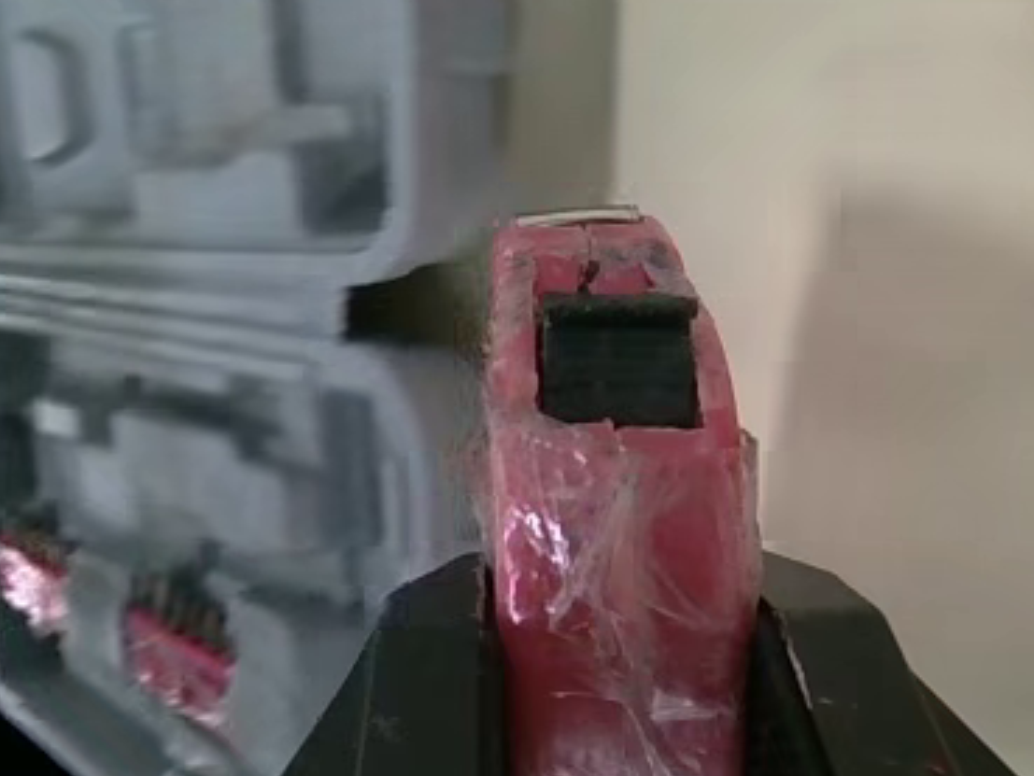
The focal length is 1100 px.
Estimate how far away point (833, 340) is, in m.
0.124
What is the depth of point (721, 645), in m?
0.073
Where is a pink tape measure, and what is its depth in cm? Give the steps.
Location: (612, 416)
Endpoints: (493, 590), (756, 572)
Size in the image = √((756 − 493)² + (590 − 572)²) = 264 px
Physical size ≈ 1.8 cm
Distance from the camera = focal length × physical size ÷ size in the image = 1100 × 1.8 ÷ 264 = 7.5 cm
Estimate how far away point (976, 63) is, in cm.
10.6
